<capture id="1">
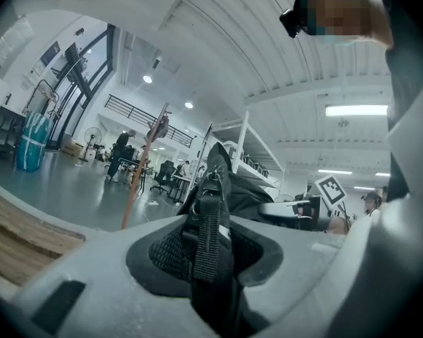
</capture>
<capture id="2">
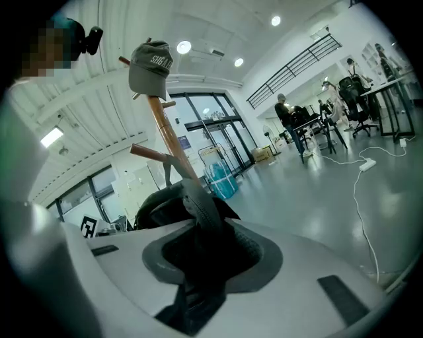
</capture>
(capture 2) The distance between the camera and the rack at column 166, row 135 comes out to 0.21 m.
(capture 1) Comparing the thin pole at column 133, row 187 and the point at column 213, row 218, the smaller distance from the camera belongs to the point at column 213, row 218.
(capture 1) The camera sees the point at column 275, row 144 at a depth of 3.27 m.
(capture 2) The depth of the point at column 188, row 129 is 3.41 m.
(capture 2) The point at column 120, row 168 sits 2.08 m from the camera.
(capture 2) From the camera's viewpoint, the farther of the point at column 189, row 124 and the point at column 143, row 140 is the point at column 189, row 124.
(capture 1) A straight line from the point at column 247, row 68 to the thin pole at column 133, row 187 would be 2.14 m long.
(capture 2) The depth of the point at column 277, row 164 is 2.75 m.
